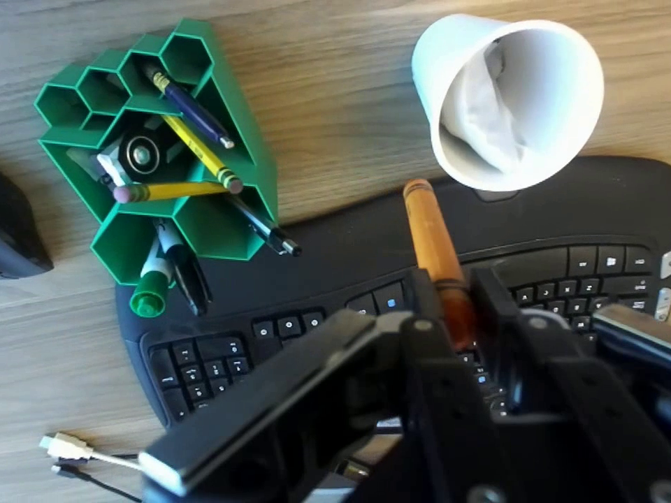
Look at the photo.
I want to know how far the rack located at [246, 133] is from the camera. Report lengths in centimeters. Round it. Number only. 30
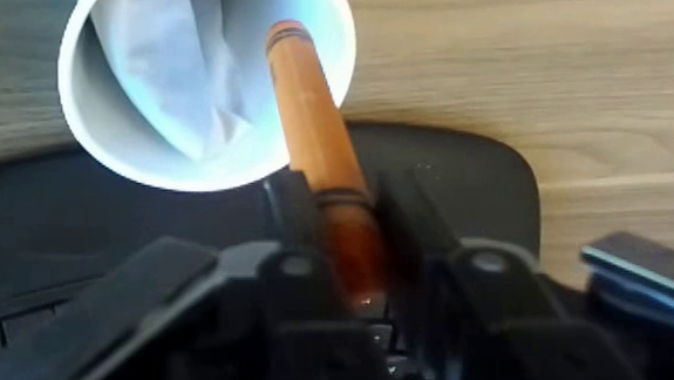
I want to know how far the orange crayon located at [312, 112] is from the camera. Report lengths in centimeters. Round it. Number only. 19
